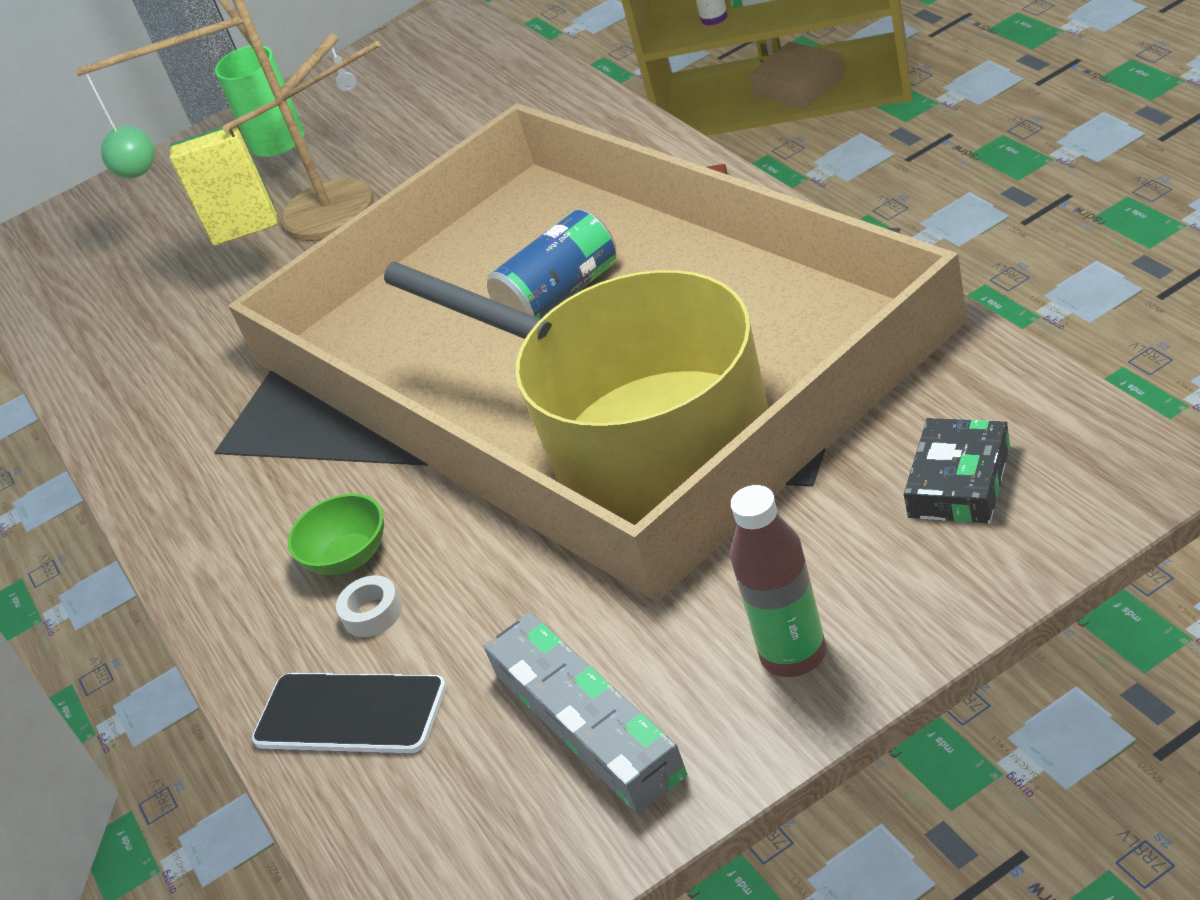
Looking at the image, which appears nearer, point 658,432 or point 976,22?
point 658,432

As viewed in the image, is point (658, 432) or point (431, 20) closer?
point (658, 432)

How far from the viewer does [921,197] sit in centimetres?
313.0

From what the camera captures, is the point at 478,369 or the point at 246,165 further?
the point at 246,165

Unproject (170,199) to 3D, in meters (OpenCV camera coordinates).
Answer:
(-0.522, -0.304, 2.031)

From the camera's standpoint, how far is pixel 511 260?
1618 mm

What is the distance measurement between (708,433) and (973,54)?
92.93 inches

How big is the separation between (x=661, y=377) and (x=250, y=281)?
55.7cm

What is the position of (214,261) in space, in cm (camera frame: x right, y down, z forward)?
(-43.7, -21.4, 189.6)

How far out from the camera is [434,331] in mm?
1678

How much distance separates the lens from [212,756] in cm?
252.9

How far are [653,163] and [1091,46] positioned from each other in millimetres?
1989

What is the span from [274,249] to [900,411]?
79.7cm

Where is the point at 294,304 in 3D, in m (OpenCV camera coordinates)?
(-0.314, -0.149, 1.718)

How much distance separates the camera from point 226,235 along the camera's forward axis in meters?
1.76

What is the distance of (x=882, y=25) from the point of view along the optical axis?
3.64 m

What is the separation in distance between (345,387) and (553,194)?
38.1cm

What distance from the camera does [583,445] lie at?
1.35m

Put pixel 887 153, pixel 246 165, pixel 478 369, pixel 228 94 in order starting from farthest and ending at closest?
pixel 887 153
pixel 228 94
pixel 246 165
pixel 478 369

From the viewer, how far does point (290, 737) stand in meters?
1.31

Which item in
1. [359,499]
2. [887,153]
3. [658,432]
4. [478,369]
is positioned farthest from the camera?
[887,153]

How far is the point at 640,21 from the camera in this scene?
338.4cm

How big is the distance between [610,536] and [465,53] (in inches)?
39.50
